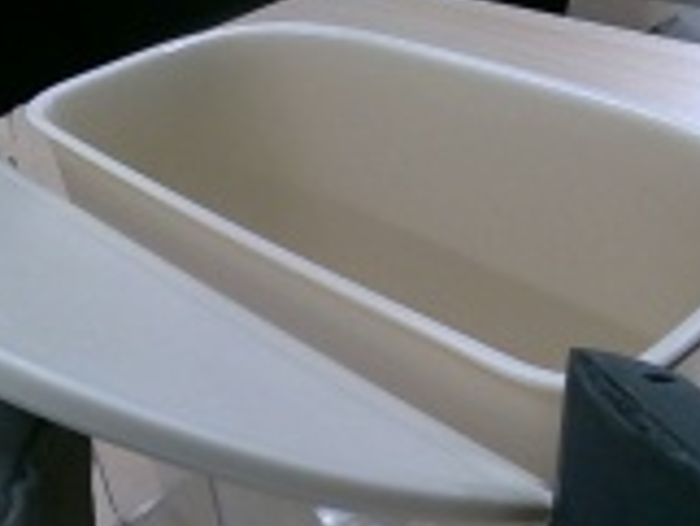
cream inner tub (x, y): (415, 210)
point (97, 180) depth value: 19.6 cm
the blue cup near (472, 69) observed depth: no blue cup in view
